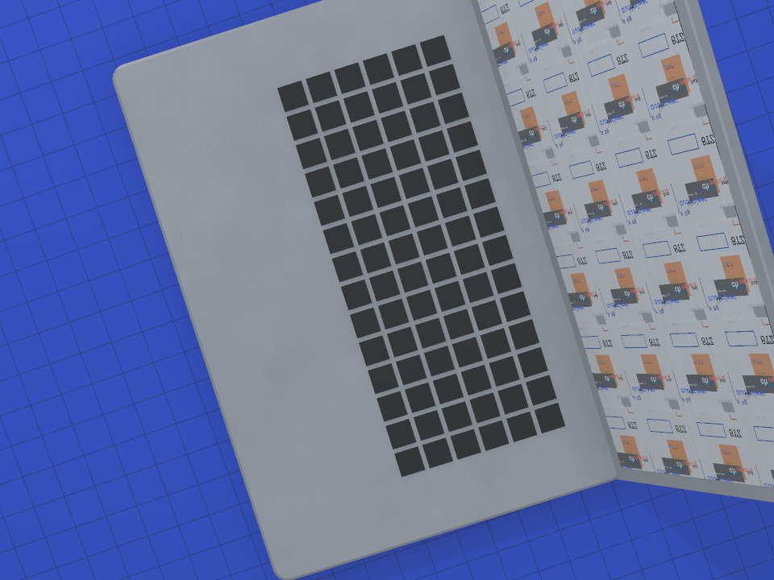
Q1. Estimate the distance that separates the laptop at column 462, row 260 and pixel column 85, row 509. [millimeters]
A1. Approx. 298 mm.

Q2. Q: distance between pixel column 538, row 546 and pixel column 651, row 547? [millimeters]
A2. Approx. 75 mm.

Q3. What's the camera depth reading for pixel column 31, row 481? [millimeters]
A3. Approx. 947 mm.

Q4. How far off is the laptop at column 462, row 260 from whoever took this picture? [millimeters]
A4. Approx. 922 mm.

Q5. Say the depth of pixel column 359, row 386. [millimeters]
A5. Approx. 930 mm.

